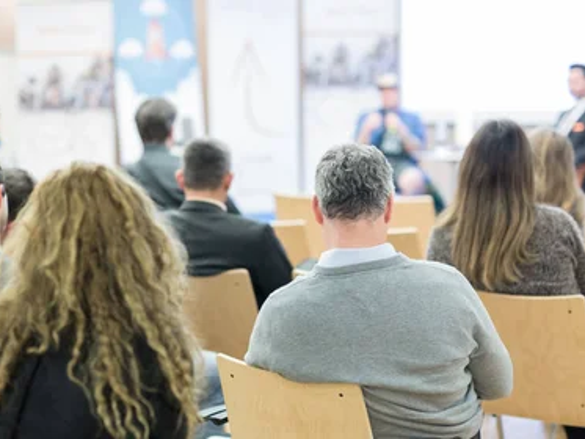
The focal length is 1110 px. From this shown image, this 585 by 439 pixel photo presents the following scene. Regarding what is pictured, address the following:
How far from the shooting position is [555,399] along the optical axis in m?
3.32

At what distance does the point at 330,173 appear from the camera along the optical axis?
7.96ft

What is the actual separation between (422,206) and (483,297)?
236 centimetres

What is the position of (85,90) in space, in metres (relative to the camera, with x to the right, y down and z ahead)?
(-1.60, -1.00, 8.51)

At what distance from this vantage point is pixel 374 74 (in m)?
8.53

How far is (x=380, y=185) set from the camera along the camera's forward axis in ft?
7.95

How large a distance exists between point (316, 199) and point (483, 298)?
99 cm

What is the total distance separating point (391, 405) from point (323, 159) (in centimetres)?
56

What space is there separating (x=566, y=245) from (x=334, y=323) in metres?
1.32

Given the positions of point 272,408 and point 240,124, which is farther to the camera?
point 240,124

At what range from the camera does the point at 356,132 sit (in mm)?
8109

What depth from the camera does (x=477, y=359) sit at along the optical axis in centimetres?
241

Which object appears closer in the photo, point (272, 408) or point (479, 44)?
point (272, 408)

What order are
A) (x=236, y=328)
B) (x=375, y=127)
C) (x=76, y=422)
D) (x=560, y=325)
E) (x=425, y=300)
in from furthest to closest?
(x=375, y=127)
(x=236, y=328)
(x=560, y=325)
(x=425, y=300)
(x=76, y=422)

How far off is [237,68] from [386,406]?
674 centimetres

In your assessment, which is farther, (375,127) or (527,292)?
(375,127)

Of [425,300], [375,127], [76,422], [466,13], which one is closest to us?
[76,422]

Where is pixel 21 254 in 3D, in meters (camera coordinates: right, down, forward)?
(-0.47, 0.06, 1.90)

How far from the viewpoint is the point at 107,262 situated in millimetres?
1883

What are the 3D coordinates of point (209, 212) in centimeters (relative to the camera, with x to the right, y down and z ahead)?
(-29, -2, 389)

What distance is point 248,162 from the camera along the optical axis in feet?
29.4

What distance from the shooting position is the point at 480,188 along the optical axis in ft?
11.2

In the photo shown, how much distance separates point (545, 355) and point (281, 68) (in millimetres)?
5826
